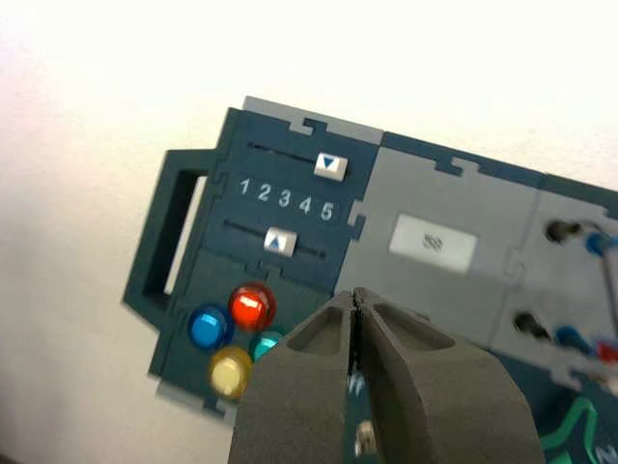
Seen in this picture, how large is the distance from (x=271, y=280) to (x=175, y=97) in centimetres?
22.5

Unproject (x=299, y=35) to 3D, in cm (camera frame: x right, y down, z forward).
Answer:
(-0.8, -17.4, 36.3)

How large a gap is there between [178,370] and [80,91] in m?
0.306

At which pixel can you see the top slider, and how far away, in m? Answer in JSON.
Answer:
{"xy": [330, 164], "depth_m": 0.249}

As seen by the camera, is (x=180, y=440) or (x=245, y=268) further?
(x=180, y=440)

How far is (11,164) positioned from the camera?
1.444 feet

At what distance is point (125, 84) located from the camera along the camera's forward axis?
40.7 cm

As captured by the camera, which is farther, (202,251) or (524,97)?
(524,97)

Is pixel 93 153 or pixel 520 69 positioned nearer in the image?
pixel 520 69

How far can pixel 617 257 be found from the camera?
0.218 metres

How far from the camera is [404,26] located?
1.112 ft

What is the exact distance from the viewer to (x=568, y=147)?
30.3 centimetres

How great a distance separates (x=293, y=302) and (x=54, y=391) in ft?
1.013

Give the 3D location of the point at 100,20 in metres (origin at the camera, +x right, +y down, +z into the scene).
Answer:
(-0.207, -0.211, 0.417)

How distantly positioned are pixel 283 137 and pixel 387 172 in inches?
2.85

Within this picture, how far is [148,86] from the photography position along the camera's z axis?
1.314ft

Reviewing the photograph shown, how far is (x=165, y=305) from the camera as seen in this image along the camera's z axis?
0.969 feet

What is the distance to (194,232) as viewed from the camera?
286mm
